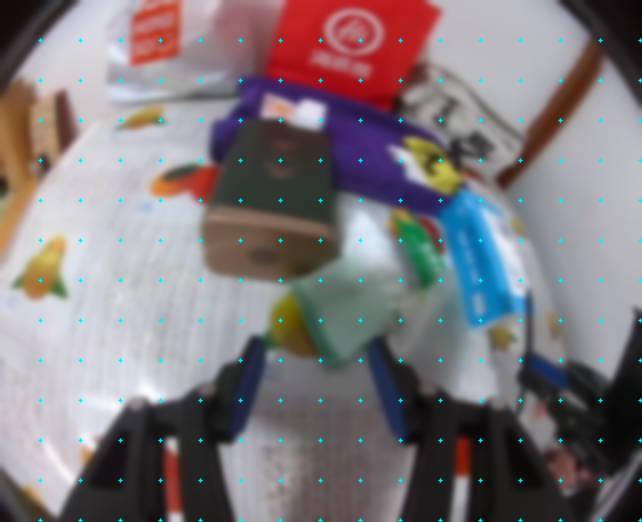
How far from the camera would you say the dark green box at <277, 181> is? roughly 14.3 centimeters
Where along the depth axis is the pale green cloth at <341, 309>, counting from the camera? roughly 17.0 centimeters
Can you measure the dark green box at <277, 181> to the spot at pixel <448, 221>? roughly 22.6 centimeters
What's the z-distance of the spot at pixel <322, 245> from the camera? roughly 14.4 centimeters
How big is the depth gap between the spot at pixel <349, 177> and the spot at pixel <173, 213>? roughly 5.3 centimeters
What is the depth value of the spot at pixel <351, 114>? roughly 33.9 centimeters
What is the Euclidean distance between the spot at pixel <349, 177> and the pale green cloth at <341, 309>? roughly 13.8 centimeters
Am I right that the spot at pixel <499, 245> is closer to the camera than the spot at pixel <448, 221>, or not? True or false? true
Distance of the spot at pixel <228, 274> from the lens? roughly 16.9 centimeters
